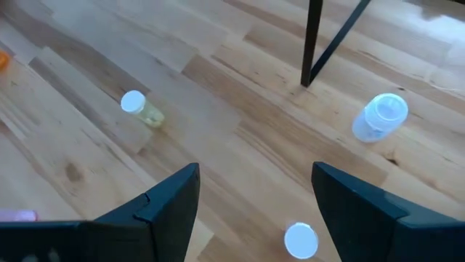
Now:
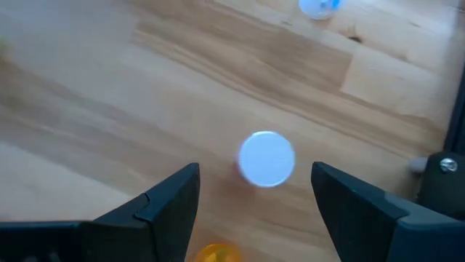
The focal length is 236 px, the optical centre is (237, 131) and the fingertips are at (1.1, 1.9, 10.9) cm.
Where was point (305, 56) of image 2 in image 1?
[349, 166]
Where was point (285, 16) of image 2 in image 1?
[340, 135]
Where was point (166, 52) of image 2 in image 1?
[253, 144]
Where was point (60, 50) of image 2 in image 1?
[192, 128]
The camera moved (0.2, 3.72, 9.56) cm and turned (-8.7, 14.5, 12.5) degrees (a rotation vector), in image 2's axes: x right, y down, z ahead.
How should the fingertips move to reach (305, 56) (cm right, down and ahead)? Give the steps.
Same point in image 1: (349, 166)
Lens distortion: small
Without the rotation = (349, 166) rotated by (8.7, -14.5, -12.5) degrees = (283, 112)
Parallax in y = 112 - 56 = 56 px
Pixels from centre = 112 - 131 = -19 px
Depth = (focal length * move down - pixels from centre * move ahead) / parallax = (236 * 3.72 - (-19) * 9.56) / 56 = (877.92 - (-181.64)) / 56 = 1059.56 / 56 = 18.9 cm
Right of the camera = (x - centre x) * depth / focal length = (305 - 237) * 18.9 / 236 = 5.4 cm
Down from the camera = (y - centre y) * depth / focal length = (56 - 131) * 18.9 / 236 = -6.0 cm
From the fingertips = (right, down, depth) - fingertips = (5.4, -6.0, 18.9) - (1.1, 1.9, 10.9) = (4.3, -7.9, 8.0) cm
Between the fingers? no
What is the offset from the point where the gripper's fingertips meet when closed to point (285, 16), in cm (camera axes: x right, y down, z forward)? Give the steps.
Same point in image 1: (340, 135)
Lens distortion: small
Without the rotation = (340, 135) rotated by (8.7, -14.5, -12.5) degrees = (271, 85)
Parallax in y = 85 - 16 = 69 px
Pixels from centre = 85 - 131 = -46 px
Depth = (focal length * move down - pixels from centre * move ahead) / parallax = (236 * 3.72 - (-46) * 9.56) / 69 = (877.92 - (-439.76)) / 69 = 1317.68 / 69 = 19.1 cm
Right of the camera = (x - centre x) * depth / focal length = (285 - 237) * 19.1 / 236 = 3.9 cm
Down from the camera = (y - centre y) * depth / focal length = (16 - 131) * 19.1 / 236 = -9.3 cm
From the fingertips = (right, down, depth) - fingertips = (3.9, -9.3, 19.1) - (1.1, 1.9, 10.9) = (2.8, -11.2, 8.2) cm
Between the fingers? no
